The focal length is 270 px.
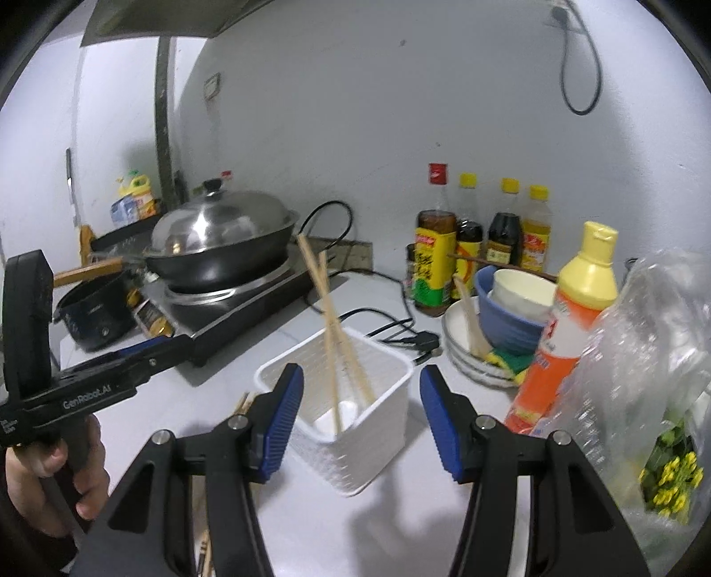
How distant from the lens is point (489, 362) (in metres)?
0.291

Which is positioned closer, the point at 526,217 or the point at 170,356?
the point at 170,356

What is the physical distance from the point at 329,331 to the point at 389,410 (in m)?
0.091

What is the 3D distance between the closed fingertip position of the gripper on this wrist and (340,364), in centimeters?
15.1

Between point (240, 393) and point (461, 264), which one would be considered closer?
point (240, 393)

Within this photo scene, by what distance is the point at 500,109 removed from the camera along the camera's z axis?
351mm

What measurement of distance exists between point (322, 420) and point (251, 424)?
0.238m

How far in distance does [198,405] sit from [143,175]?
1023mm

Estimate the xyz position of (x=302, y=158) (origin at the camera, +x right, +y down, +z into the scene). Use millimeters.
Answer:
(-143, -349, 607)

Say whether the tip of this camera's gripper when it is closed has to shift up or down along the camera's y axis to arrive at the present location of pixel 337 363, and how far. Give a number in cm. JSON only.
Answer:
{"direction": "down", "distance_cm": 3.1}

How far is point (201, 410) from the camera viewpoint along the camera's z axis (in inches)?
11.67

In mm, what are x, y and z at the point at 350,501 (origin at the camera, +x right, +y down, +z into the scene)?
(-9, 192, 203)

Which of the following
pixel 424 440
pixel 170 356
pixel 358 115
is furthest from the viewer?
pixel 358 115

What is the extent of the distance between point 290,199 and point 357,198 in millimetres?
209

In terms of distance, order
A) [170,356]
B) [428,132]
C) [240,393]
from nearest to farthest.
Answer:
1. [170,356]
2. [240,393]
3. [428,132]

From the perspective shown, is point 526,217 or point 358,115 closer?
point 526,217

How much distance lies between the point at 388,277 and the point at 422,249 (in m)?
0.199

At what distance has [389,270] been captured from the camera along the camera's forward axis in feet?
2.063

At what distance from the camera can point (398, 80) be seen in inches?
16.21

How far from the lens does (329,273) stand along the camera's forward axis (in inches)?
26.24

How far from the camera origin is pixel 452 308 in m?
0.402

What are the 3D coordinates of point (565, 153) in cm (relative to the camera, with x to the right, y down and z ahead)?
(36.2, -25.4, 32.4)

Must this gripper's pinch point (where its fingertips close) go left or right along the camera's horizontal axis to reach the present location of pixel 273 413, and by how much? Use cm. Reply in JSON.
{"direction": "left", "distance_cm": 3.1}

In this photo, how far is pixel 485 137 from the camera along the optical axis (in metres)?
0.393

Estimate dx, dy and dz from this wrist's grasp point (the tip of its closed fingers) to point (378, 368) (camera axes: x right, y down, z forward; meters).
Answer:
(0.016, 0.029, 0.116)

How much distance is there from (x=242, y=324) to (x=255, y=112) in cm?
61.4

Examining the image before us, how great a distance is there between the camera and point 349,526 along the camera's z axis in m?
0.180
